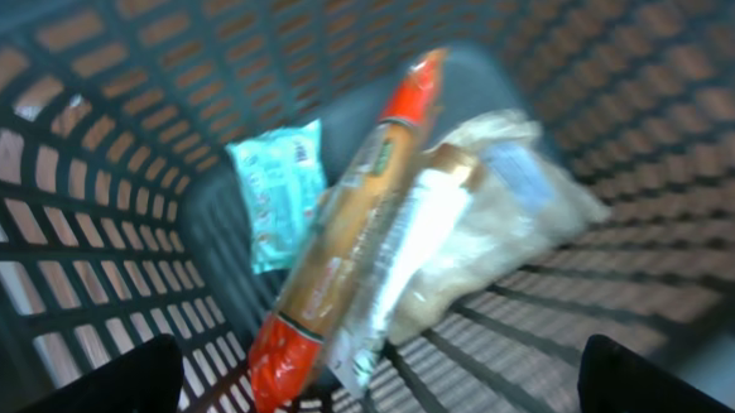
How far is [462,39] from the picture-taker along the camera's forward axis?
417 mm

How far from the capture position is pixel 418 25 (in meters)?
0.36

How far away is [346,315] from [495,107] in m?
0.26

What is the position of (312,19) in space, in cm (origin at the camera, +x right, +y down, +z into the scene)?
(-3.7, -12.7, 28.1)

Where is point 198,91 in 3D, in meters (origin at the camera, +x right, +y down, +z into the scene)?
(-0.115, -0.078, 0.281)

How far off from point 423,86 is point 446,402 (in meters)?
0.24

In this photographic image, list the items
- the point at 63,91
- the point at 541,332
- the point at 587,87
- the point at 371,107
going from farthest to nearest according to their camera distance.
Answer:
the point at 371,107 > the point at 587,87 > the point at 541,332 > the point at 63,91

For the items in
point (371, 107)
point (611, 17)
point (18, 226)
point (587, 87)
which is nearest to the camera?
point (18, 226)

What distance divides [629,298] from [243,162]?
0.30 metres

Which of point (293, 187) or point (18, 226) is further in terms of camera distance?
point (293, 187)

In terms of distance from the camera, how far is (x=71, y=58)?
20.8cm

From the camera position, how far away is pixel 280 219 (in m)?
0.37

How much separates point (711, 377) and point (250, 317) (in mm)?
325

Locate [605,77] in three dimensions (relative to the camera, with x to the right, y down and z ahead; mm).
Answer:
(193, -105, 329)

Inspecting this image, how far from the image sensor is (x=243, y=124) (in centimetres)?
34.7

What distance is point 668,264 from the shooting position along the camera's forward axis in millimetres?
235

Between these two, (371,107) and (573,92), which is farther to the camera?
(371,107)

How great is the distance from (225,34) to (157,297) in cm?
17.3

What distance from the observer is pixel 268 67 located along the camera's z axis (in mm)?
301

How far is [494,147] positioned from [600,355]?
1.103 feet

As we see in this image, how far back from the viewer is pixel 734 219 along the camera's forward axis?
0.779 ft

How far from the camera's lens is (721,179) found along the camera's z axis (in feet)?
0.88
